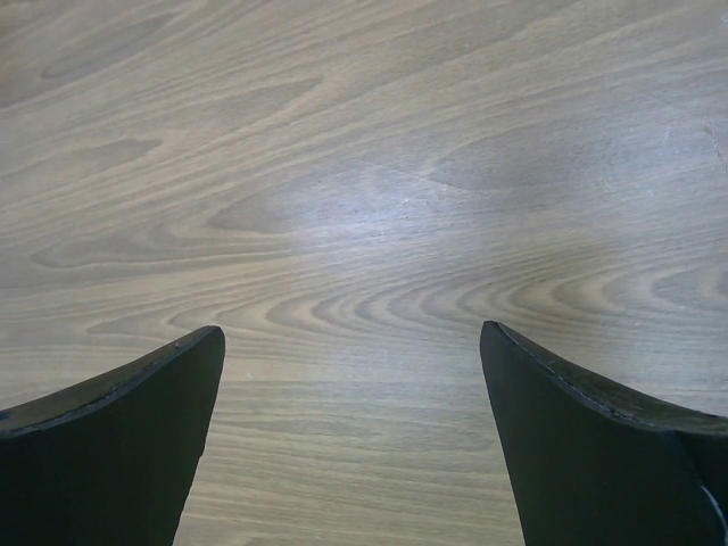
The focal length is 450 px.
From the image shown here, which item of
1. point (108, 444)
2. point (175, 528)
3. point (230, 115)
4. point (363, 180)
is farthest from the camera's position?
point (230, 115)

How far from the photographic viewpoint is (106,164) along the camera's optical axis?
34.1 centimetres

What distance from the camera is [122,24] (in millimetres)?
321

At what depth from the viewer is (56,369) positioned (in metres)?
0.39

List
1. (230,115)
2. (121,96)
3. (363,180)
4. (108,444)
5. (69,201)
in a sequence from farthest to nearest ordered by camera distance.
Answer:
1. (69,201)
2. (121,96)
3. (230,115)
4. (363,180)
5. (108,444)

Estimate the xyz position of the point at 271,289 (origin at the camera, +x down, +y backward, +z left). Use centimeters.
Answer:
(0.8, -28.6, 6.0)

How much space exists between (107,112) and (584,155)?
1.081 ft

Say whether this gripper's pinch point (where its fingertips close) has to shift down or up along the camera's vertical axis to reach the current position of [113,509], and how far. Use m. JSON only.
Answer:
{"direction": "down", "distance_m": 0.025}

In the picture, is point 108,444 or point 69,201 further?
point 69,201

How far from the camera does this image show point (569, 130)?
20.7cm

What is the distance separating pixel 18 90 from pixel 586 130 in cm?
44.3

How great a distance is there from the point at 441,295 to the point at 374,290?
0.04 m

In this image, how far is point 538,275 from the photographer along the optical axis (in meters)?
0.22

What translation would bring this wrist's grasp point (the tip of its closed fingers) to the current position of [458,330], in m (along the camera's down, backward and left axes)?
(0.009, -0.088, -0.054)

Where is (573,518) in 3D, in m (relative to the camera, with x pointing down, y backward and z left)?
(0.046, -0.084, -0.039)

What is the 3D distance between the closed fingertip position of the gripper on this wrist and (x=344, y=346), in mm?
120

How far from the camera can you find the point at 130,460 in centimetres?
9.1

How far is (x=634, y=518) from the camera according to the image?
66mm

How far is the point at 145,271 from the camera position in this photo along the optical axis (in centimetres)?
33.4

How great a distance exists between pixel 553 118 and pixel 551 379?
0.16 meters

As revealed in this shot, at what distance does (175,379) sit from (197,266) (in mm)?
213

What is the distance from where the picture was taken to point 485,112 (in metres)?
0.22

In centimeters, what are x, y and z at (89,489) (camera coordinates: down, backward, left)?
(3.7, -7.7, 4.8)

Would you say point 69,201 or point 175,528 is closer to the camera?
point 175,528

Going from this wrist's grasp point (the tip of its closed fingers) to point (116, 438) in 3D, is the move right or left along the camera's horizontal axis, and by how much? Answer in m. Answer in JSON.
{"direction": "left", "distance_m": 0.043}

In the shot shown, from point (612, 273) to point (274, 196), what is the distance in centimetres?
19.1
